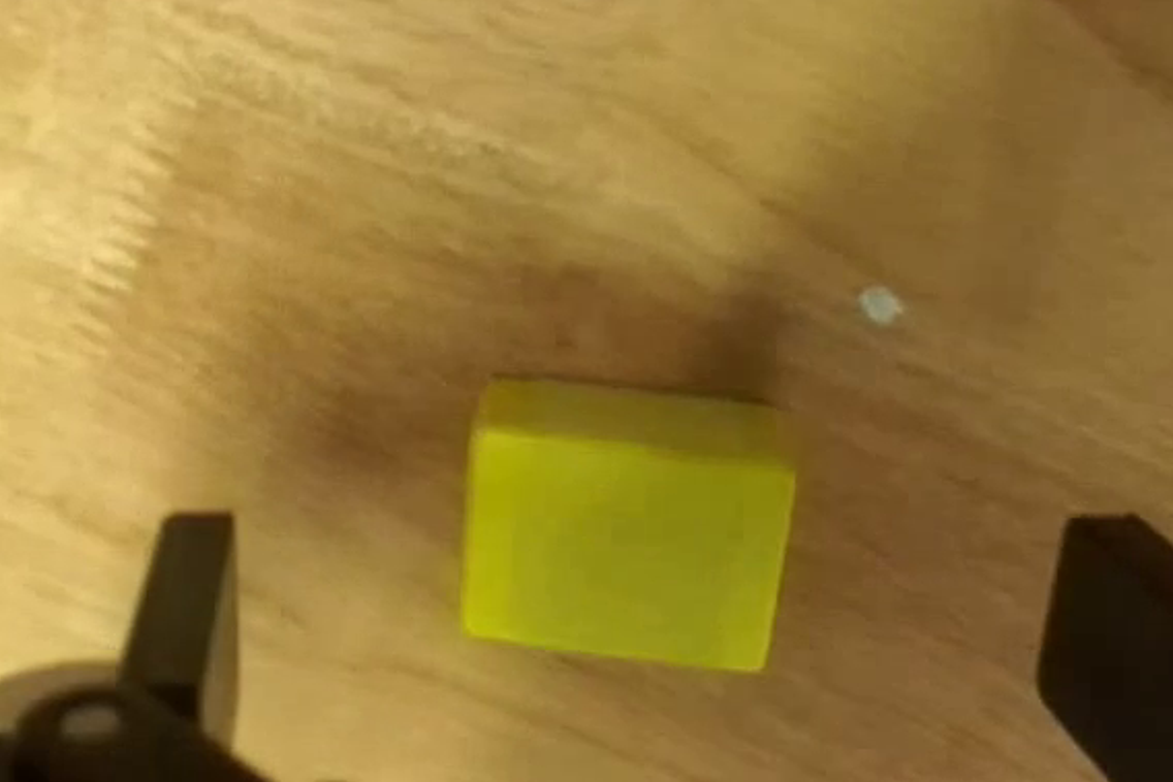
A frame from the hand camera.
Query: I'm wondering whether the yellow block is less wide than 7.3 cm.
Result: Yes.
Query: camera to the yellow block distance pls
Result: 17.5 cm.
